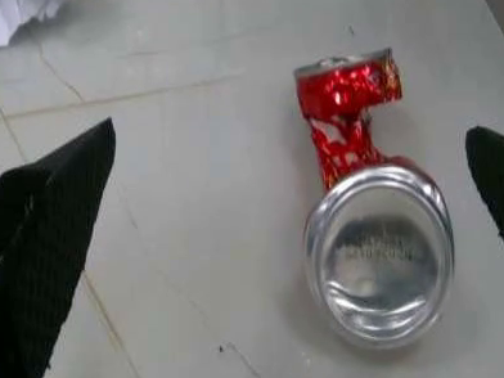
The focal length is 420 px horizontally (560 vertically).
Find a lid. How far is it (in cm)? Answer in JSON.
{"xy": [377, 234], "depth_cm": 15.5}
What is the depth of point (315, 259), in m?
0.157
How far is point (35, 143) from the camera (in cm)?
24.1
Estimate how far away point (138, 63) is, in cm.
28.4
